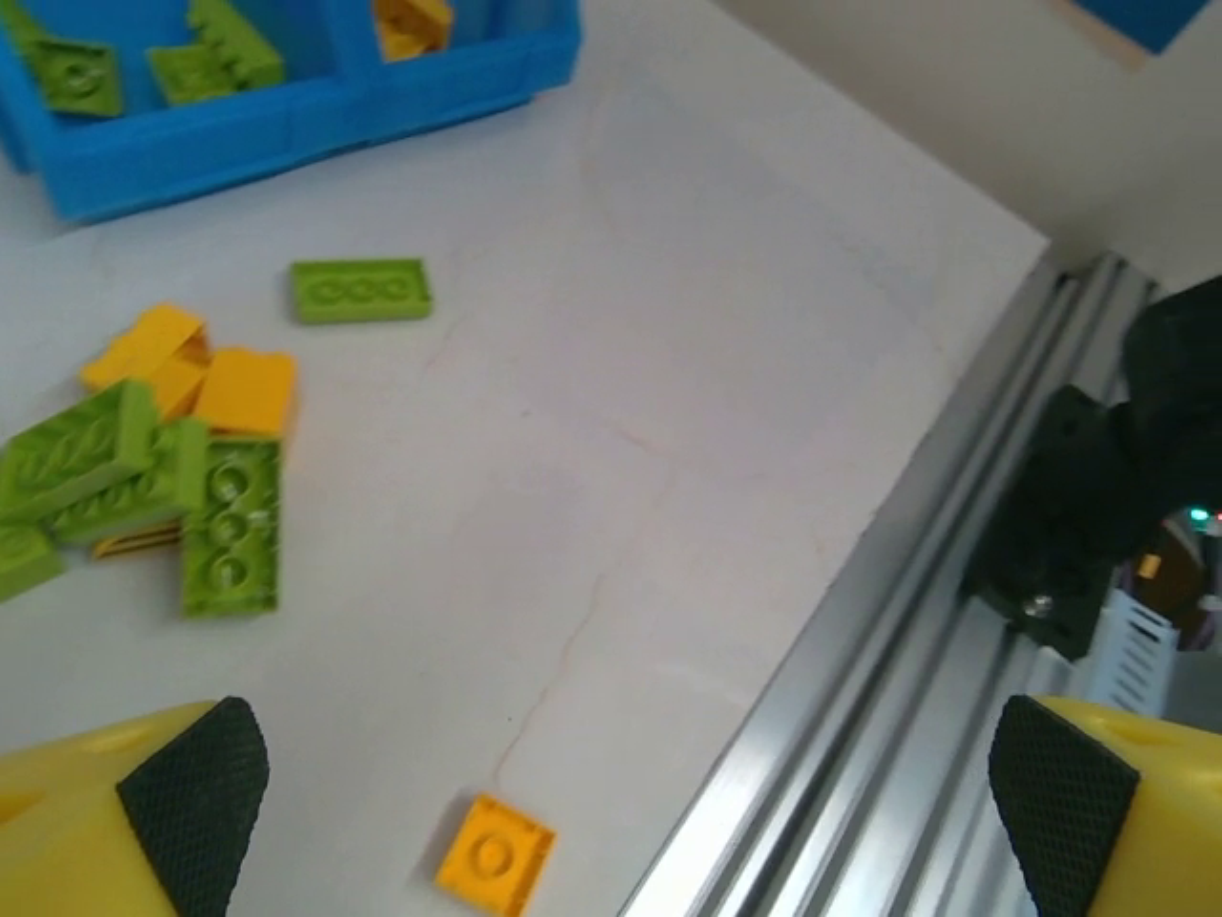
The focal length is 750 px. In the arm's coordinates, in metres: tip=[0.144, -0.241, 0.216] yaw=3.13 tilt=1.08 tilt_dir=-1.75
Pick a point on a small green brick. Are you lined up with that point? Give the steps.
Small green brick: pixel (31, 562)
Going straight down, the gripper lands at: (455, 886)
Gap right in the picture ≈ -0.155 m
Gap up in the picture ≈ 0.093 m
Picture right, in the arm's axes = (cos(yaw), sin(yaw)) = (cos(3.13), sin(3.13)) = (-1.000, 0.012)
Picture up, in the arm's axes = (-sin(yaw), cos(yaw)) = (-0.012, -1.000)
Move = gap right × picture right + gap up × picture up = -0.155 × (-1.000, 0.012) + 0.093 × (-0.012, -1.000) = (0.154, -0.095) m
New position = tip + move = (0.144, -0.241) + (0.154, -0.095) = (0.298, -0.336) m
Distance to move = √(0.154² + (-0.095)²) = 0.181 m
Lined up (within 0.02 m)? 0.181 ≥ 0.02, so no
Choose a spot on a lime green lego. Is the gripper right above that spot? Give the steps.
Lime green lego: pixel (333, 291)
Going straight down, the gripper lands at: (455, 886)
Gap right in the picture ≈ -0.087 m
Gap up in the picture ≈ 0.251 m
Picture right, in the arm's axes = (cos(yaw), sin(yaw)) = (cos(3.13), sin(3.13)) = (-1.000, 0.012)
Picture up, in the arm's axes = (-sin(yaw), cos(yaw)) = (-0.012, -1.000)
Move = gap right × picture right + gap up × picture up = -0.087 × (-1.000, 0.012) + 0.251 × (-0.012, -1.000) = (0.084, -0.252) m
New position = tip + move = (0.144, -0.241) + (0.084, -0.252) = (0.228, -0.493) m
Distance to move = √(0.084² + (-0.252)²) = 0.266 m
Lined up (within 0.02 m)? 0.266 ≥ 0.02, so no
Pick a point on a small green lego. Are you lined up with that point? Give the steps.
Small green lego: pixel (188, 75)
Going straight down, the gripper lands at: (455, 886)
Gap right in the picture ≈ -0.183 m
Gap up in the picture ≈ 0.367 m
Picture right, in the arm's axes = (cos(yaw), sin(yaw)) = (cos(3.13), sin(3.13)) = (-1.000, 0.012)
Picture up, in the arm's axes = (-sin(yaw), cos(yaw)) = (-0.012, -1.000)
Move = gap right × picture right + gap up × picture up = -0.183 × (-1.000, 0.012) + 0.367 × (-0.012, -1.000) = (0.179, -0.369) m
New position = tip + move = (0.144, -0.241) + (0.179, -0.369) = (0.323, -0.610) m
Distance to move = √(0.179² + (-0.369)²) = 0.410 m
Lined up (within 0.02 m)? 0.410 ≥ 0.02, so no
